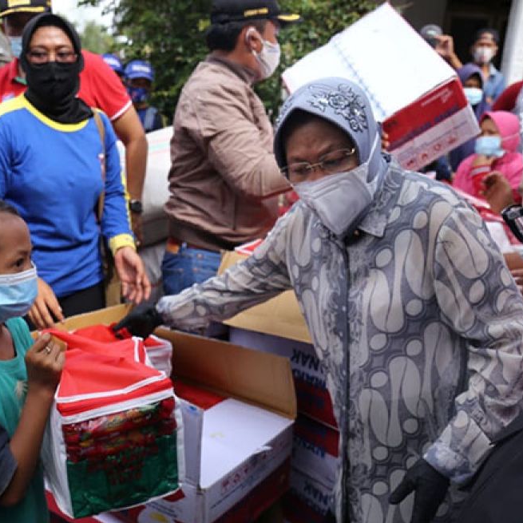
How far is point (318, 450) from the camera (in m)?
2.369
